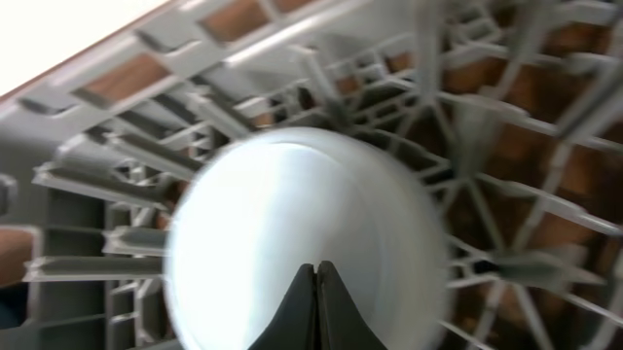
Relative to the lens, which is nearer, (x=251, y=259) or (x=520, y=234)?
(x=251, y=259)

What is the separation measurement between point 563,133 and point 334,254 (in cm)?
13.7

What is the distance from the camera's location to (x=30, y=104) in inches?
7.75

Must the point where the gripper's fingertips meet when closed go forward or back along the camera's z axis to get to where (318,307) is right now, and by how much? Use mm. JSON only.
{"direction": "back", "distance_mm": 24}

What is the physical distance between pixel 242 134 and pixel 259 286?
10.4 centimetres

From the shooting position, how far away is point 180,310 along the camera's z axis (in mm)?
115

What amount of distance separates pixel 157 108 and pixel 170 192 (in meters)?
0.065

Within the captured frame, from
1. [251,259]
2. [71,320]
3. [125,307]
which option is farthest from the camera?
[125,307]

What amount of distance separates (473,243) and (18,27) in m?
0.441

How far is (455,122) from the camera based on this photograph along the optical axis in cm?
16.8

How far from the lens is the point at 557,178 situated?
15.7 centimetres

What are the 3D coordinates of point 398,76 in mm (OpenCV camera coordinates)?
(58, -63, 203)

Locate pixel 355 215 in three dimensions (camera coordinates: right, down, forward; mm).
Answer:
(16, 14, 106)

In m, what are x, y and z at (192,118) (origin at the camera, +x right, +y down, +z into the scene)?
(-0.091, -0.044, 0.247)

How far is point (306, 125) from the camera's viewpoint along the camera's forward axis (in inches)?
8.06

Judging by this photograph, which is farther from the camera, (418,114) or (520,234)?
(418,114)

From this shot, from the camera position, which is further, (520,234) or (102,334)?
(102,334)

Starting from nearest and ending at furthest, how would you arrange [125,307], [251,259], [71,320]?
[251,259], [71,320], [125,307]

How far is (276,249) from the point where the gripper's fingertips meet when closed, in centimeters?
1.9

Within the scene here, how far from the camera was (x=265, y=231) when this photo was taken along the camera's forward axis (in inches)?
4.39

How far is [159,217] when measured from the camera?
24.6 cm

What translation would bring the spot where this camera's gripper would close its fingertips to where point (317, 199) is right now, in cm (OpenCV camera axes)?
(0.3, -2.6, 1.5)

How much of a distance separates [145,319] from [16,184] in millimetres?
121

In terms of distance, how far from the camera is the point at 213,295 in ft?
0.365

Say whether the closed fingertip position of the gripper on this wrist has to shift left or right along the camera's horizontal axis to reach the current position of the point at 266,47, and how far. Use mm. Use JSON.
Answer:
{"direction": "left", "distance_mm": 26}

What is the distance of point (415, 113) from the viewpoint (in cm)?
18.7

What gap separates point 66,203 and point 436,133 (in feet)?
0.849
